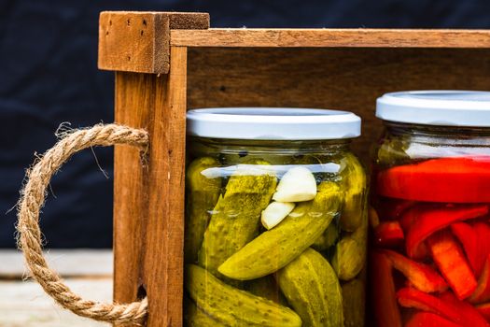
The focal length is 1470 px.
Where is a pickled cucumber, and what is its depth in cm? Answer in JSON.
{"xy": [286, 236], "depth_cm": 67.9}
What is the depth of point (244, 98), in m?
0.810
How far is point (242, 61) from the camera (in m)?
0.805
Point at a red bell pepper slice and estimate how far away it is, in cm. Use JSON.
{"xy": [435, 222], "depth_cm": 69.0}
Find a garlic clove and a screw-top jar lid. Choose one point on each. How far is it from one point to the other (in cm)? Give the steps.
Garlic clove: pixel (296, 186), depth ≈ 67.7 cm
Screw-top jar lid: pixel (273, 124), depth ≈ 67.7 cm
Difference across the image ≈ 3.0 cm
Depth difference = 67.7 − 67.7 = 0.0 cm
Total distance = √(difference across the image² + depth difference²) = √(3.0² + 0.0²) = 3.0 cm
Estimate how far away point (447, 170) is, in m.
0.691
